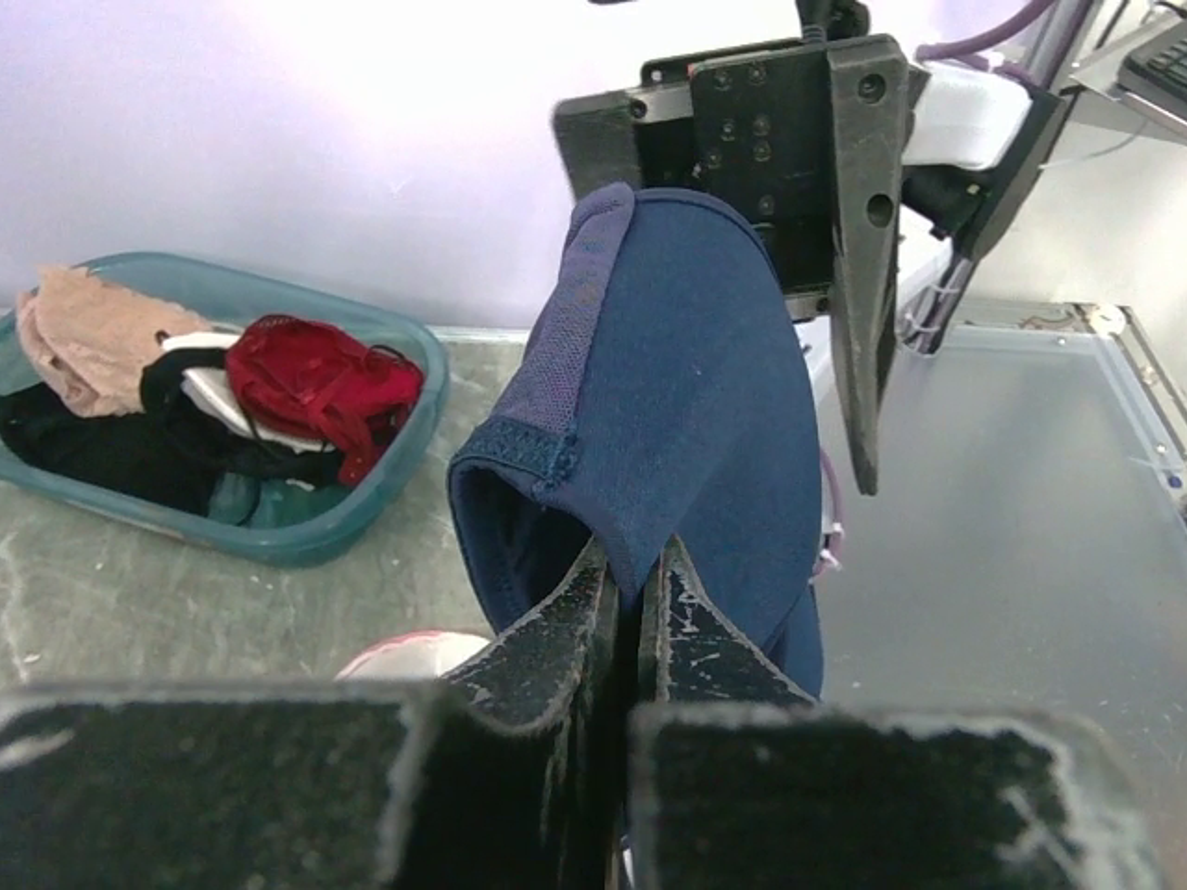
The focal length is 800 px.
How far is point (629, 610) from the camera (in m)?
0.105
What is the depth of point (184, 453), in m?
0.601
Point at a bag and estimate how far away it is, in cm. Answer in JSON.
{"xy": [321, 388], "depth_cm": 61.3}
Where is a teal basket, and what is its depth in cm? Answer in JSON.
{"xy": [321, 520], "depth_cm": 56.2}
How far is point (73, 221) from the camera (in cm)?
74.0
